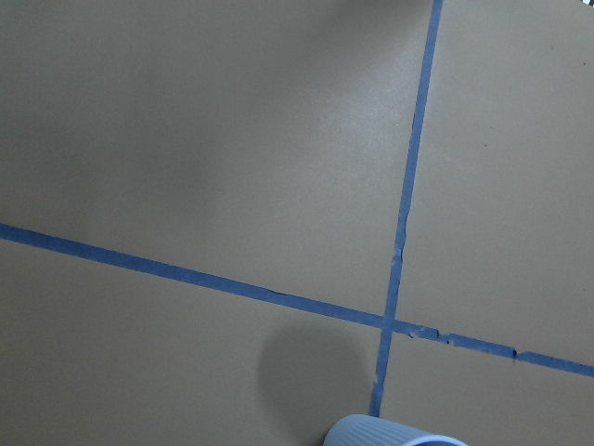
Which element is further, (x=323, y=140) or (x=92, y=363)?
(x=323, y=140)

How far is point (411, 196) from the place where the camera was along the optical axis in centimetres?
38.1

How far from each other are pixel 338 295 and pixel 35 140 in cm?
25.1

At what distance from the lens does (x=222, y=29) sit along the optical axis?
1.176 feet

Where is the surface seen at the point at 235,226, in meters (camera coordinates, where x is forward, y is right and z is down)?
(0.334, -0.048, 0.001)

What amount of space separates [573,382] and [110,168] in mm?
439

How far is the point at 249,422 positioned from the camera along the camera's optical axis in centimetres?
31.3

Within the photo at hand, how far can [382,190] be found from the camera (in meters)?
0.374

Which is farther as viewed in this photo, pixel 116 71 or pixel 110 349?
pixel 116 71

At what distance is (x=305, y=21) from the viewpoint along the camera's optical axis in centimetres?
38.1

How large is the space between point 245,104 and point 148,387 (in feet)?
0.743

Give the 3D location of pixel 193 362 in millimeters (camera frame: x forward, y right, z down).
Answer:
(309, -74, 98)

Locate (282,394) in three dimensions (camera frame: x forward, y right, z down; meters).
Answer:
(0.322, -0.011, 0.126)

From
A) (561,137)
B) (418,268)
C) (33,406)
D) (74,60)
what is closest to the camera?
(33,406)

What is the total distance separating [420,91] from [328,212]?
152 mm

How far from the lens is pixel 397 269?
0.366 metres

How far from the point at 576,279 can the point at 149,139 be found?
1.343ft

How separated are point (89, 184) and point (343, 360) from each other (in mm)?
232

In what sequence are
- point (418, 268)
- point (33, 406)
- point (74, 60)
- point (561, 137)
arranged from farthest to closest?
point (561, 137), point (418, 268), point (74, 60), point (33, 406)

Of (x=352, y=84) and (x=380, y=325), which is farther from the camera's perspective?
(x=352, y=84)

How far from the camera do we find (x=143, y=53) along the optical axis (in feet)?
1.106

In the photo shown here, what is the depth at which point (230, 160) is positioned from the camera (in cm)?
34.2

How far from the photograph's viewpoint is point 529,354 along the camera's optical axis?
38.7 cm
